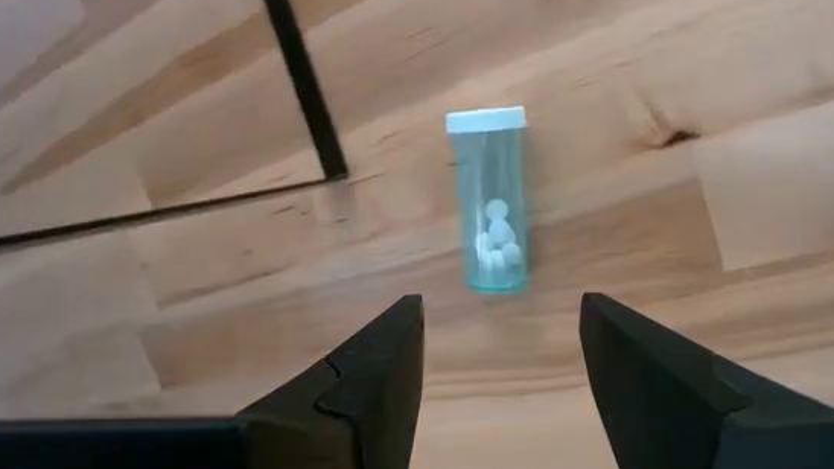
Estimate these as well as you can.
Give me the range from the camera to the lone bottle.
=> 18.0cm
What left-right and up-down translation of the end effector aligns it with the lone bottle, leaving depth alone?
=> left 0.2cm / up 0.1cm
